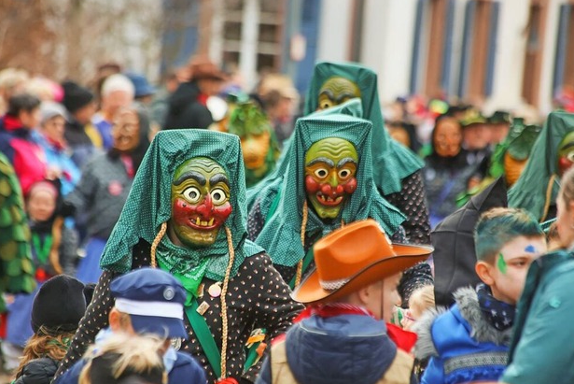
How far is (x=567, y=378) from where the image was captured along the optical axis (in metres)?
8.38

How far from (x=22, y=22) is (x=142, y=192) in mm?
28184

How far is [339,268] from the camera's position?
9243 millimetres

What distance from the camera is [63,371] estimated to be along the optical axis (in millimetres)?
10961

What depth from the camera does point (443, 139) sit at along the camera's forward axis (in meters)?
25.2

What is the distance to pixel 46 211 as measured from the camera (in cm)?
2128

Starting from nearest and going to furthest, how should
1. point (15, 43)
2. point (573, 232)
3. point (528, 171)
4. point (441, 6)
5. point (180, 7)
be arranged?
point (573, 232) < point (528, 171) < point (15, 43) < point (180, 7) < point (441, 6)

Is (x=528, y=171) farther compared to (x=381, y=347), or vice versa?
(x=528, y=171)

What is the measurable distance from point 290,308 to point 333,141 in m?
2.47

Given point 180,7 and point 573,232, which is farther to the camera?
point 180,7

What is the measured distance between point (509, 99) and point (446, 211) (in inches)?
1615

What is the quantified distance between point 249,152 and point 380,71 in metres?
39.6

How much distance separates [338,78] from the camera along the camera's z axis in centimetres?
1770

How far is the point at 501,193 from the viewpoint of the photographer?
1335cm

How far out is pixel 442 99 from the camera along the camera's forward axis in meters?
47.4

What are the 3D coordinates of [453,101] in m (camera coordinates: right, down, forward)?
(3.10, -1.69, 52.62)

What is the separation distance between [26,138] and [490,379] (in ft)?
46.2

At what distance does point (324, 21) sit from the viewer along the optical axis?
62.7m

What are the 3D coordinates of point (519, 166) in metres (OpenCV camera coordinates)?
(1.56, -0.17, 18.97)

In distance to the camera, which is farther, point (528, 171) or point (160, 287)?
point (528, 171)

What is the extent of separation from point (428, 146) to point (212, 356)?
15158 mm

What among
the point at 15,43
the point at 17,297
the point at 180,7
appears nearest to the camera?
the point at 17,297

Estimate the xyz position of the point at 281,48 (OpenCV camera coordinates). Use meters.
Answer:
(-0.12, -3.20, 62.81)
